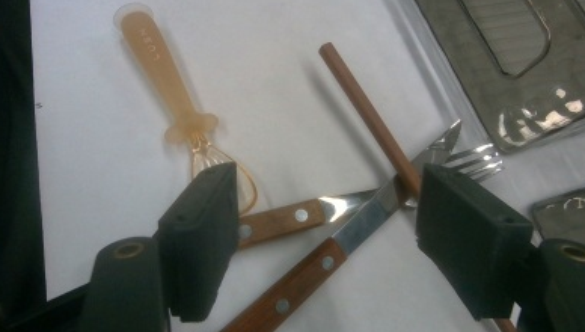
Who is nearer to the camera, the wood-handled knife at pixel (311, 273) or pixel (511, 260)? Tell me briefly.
I'd say pixel (511, 260).
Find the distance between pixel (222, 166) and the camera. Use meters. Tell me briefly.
That's 0.093 m.
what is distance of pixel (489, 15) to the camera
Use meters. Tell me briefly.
Close to 0.178 m.
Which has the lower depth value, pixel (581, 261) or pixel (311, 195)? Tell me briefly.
Pretty sure it's pixel (581, 261).
